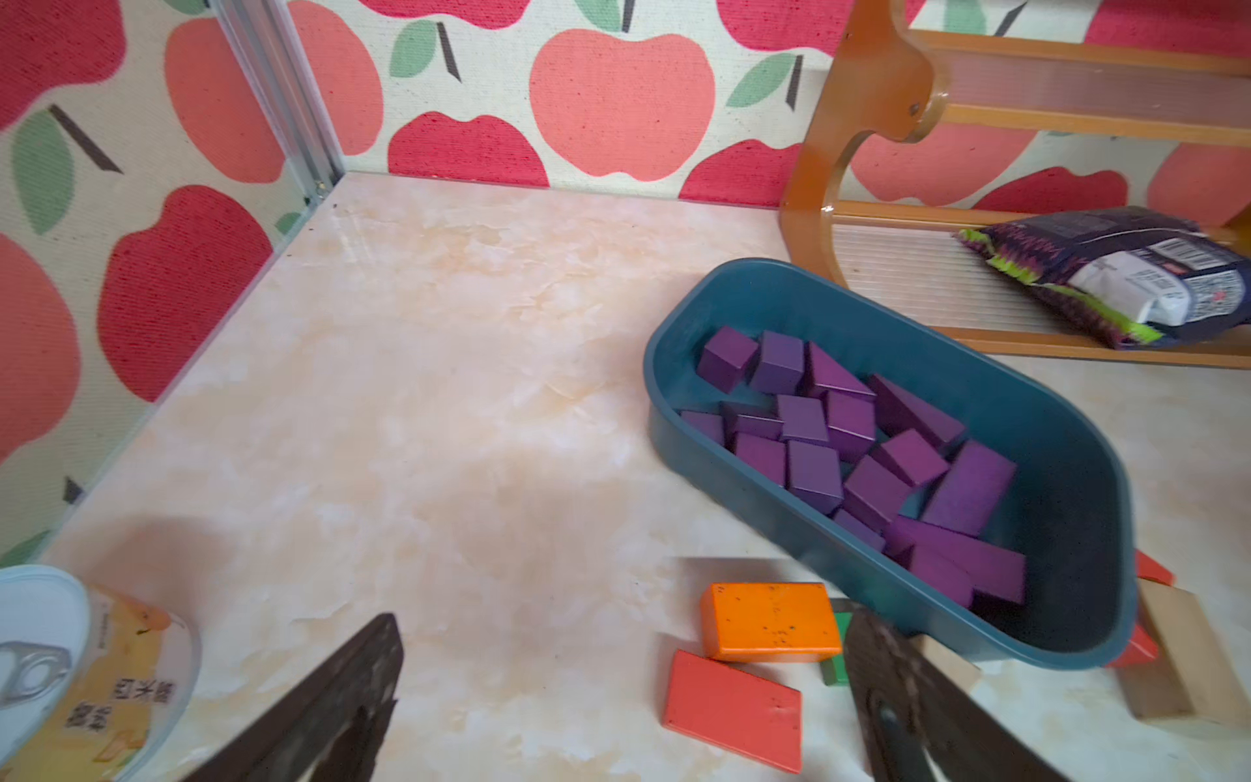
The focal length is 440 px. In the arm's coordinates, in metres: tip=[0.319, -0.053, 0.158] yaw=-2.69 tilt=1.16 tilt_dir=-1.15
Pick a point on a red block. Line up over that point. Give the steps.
Red block: pixel (727, 707)
Going straight down, the gripper lands at: (593, 704)
Offset right in the image ≈ 0.060 m
Offset up in the image ≈ -0.002 m
Image right, in the arm's axes = (cos(yaw), sin(yaw)) = (cos(-2.69), sin(-2.69)) = (-0.900, -0.436)
Image up, in the arm's axes = (-sin(yaw), cos(yaw)) = (0.436, -0.900)
Move = offset right × image right + offset up × image up = 0.060 × (-0.900, -0.436) + (-0.002) × (0.436, -0.900) = (-0.055, -0.024) m
Target = tip + move = (0.319, -0.053) + (-0.055, -0.024) = (0.264, -0.077) m
Distance to move = √((-0.055)² + (-0.024)²) = 0.060 m
Lined up to begin with (within 0.02 m)? 0.060 ≥ 0.02, so no
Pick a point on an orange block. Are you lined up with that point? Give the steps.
Orange block: pixel (766, 623)
Going straight down, the gripper lands at: (593, 704)
Offset right in the image ≈ 0.080 m
Offset up in the image ≈ 0.028 m
Image right, in the arm's axes = (cos(yaw), sin(yaw)) = (cos(-2.69), sin(-2.69)) = (-0.900, -0.436)
Image up, in the arm's axes = (-sin(yaw), cos(yaw)) = (0.436, -0.900)
Move = offset right × image right + offset up × image up = 0.080 × (-0.900, -0.436) + 0.028 × (0.436, -0.900) = (-0.060, -0.060) m
Target = tip + move = (0.319, -0.053) + (-0.060, -0.060) = (0.259, -0.113) m
Distance to move = √((-0.060)² + (-0.060)²) = 0.085 m
Lined up (within 0.02 m)? 0.085 ≥ 0.02, so no
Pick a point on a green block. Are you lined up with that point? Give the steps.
Green block: pixel (831, 666)
Going straight down, the gripper lands at: (593, 704)
Offset right in the image ≈ 0.116 m
Offset up in the image ≈ 0.014 m
Image right, in the arm's axes = (cos(yaw), sin(yaw)) = (cos(-2.69), sin(-2.69)) = (-0.900, -0.436)
Image up, in the arm's axes = (-sin(yaw), cos(yaw)) = (0.436, -0.900)
Move = offset right × image right + offset up × image up = 0.116 × (-0.900, -0.436) + 0.014 × (0.436, -0.900) = (-0.098, -0.063) m
Target = tip + move = (0.319, -0.053) + (-0.098, -0.063) = (0.221, -0.116) m
Distance to move = √((-0.098)² + (-0.063)²) = 0.117 m
Lined up (within 0.02 m)? 0.117 ≥ 0.02, so no
